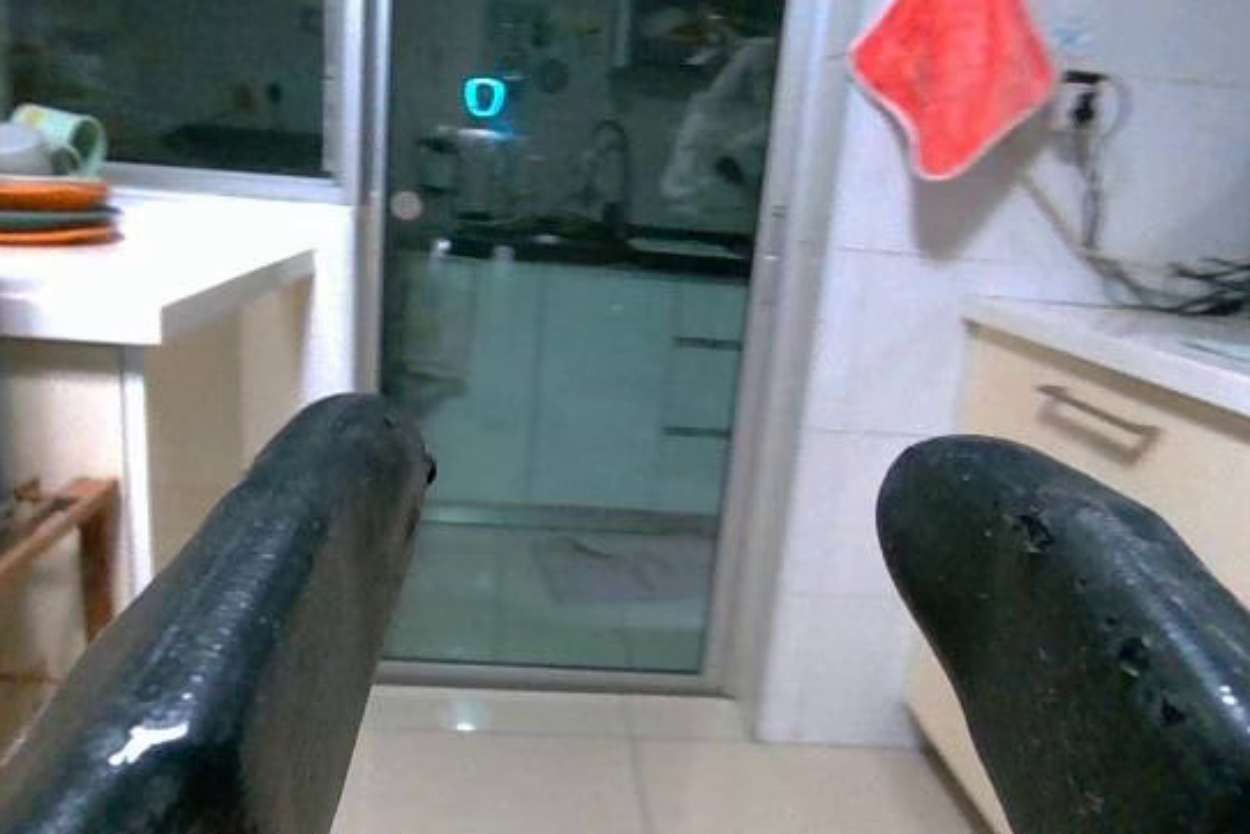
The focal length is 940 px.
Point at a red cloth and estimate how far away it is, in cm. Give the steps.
Location: (953, 58)
Opposite edges: (881, 100), (1024, 10)
Size in the image = √((1024 − 881)² + (100 − 10)²) = 169 px
Physical size ≈ 19.9 cm
Depth = focal length × physical size ÷ size in the image = 940 × 19.9 ÷ 169 = 110.7 cm
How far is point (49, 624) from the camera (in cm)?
76.2
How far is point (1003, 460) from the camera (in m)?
0.085
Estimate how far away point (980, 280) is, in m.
1.242
